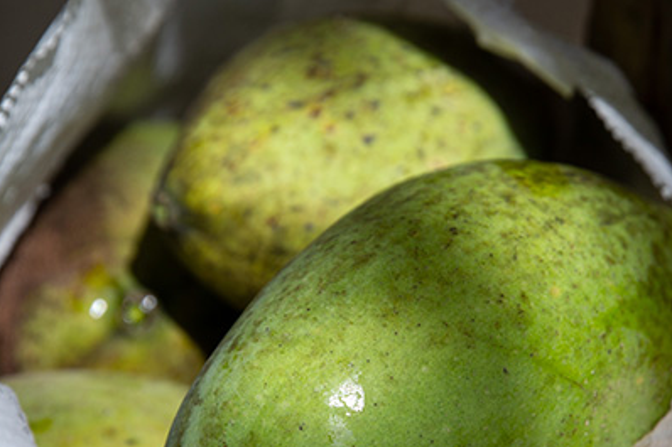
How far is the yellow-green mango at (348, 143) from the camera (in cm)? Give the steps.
Opposite edges: (162, 235), (497, 59)
Actual size ≈ 7.7 cm
Apparent size = √((497 - 162)² + (235 - 59)²) = 378 px
Focal length ≈ 3200 px
Distance = focal length × actual size / apparent size = 3200 × 7.7 / 378 = 65.2 cm
